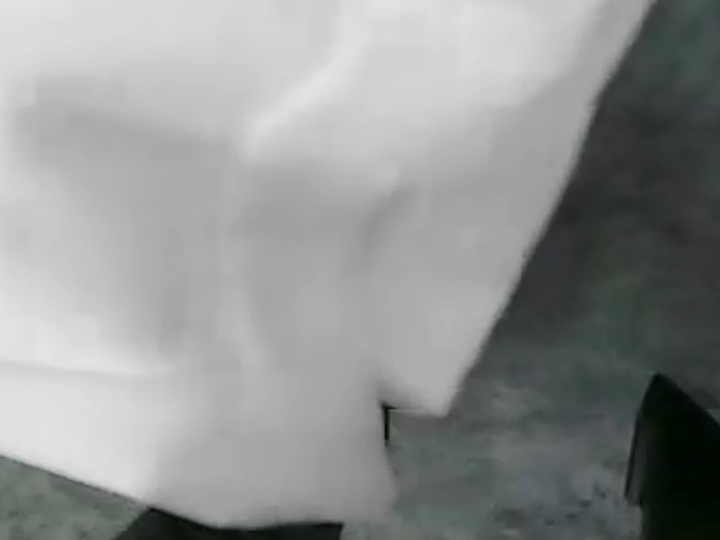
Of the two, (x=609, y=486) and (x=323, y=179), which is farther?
(x=609, y=486)

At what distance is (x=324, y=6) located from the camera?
0.333 ft

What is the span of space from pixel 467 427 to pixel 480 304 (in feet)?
0.078

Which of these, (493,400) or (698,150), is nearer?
(698,150)

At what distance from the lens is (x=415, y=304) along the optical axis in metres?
0.116

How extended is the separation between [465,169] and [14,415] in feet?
0.228

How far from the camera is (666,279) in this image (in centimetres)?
11.5

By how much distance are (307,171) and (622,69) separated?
0.041m

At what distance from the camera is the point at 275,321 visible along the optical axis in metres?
0.115

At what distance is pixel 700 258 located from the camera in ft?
0.371

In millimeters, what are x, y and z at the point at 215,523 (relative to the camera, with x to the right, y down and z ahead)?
(-16, 29, 100)

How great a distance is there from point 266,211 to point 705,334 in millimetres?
64

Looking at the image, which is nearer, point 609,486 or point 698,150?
point 698,150

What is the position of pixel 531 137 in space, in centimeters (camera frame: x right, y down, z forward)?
(2.2, -1.7, 10.8)

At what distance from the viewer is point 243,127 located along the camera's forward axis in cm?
10.8

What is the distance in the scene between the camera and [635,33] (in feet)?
0.330

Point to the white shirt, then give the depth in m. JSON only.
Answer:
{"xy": [203, 105], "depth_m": 0.108}

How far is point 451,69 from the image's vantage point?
4.01 inches
